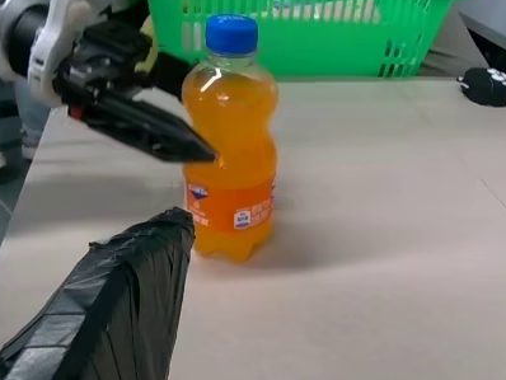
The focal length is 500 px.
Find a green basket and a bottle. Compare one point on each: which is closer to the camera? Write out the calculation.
Green basket: at (347, 4), depth ≈ 59.1 cm
Bottle: at (229, 93), depth ≈ 28.8 cm
Comparison: 28.8 < 59.1
Answer: bottle
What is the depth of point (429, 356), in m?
0.284
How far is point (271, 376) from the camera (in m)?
0.264
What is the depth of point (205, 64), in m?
0.291
